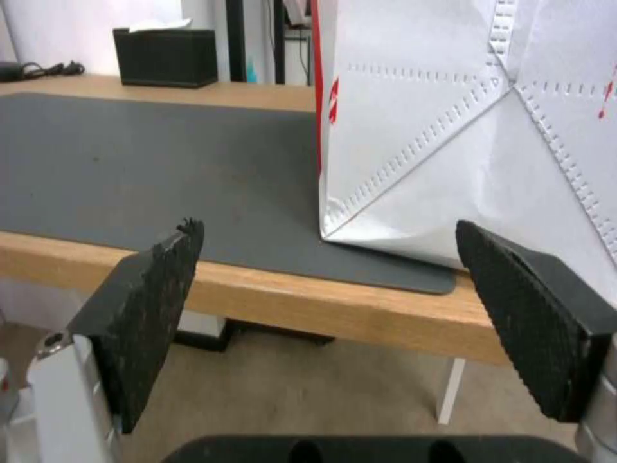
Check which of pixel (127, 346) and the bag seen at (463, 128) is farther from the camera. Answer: bag seen at (463, 128)
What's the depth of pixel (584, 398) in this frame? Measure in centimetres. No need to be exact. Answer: 8
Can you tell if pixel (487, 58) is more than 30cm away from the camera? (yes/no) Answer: No
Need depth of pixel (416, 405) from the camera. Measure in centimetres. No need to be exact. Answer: 109
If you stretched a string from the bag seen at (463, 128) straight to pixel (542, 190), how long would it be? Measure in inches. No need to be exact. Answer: 2
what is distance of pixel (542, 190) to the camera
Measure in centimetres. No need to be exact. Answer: 20
